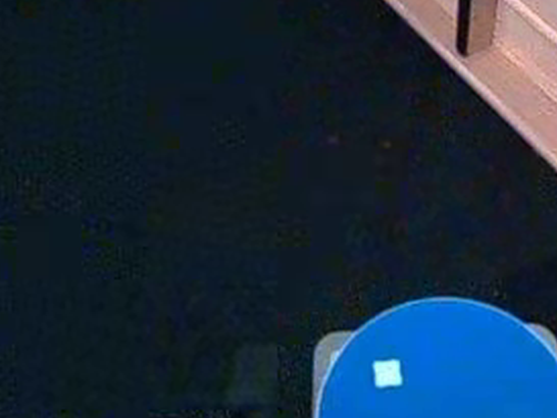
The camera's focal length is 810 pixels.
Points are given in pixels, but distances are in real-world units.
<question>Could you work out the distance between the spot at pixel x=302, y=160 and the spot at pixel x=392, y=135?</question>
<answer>Roughly 3.2 cm.</answer>
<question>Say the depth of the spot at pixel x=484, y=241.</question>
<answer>Roughly 24.8 cm.</answer>
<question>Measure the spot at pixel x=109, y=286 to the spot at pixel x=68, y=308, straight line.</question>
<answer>Roughly 1.3 cm.</answer>
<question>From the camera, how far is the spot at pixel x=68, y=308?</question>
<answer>Roughly 25.5 cm.</answer>
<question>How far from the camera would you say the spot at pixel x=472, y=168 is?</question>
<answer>Roughly 26.3 cm.</answer>
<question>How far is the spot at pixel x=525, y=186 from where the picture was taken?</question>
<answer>Roughly 25.6 cm.</answer>
